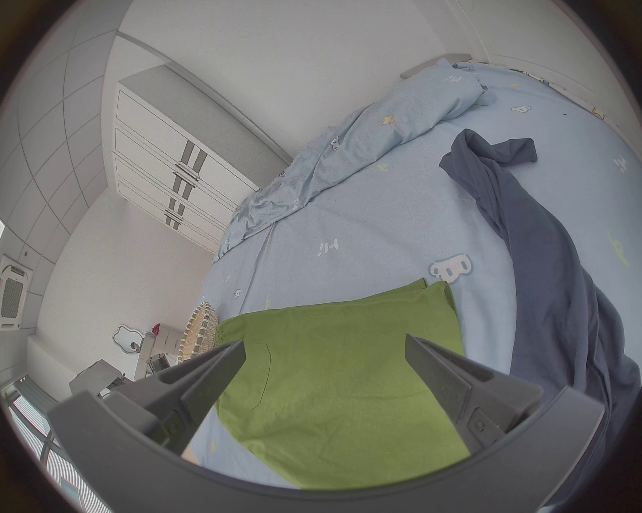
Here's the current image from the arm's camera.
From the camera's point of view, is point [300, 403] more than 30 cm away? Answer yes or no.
no
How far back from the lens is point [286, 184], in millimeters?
around 609 mm
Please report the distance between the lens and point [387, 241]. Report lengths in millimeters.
around 262 mm
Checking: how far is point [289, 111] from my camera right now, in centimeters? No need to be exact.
around 111 cm
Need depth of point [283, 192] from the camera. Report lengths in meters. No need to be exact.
around 0.60 m
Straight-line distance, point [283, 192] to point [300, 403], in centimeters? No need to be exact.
around 61 cm
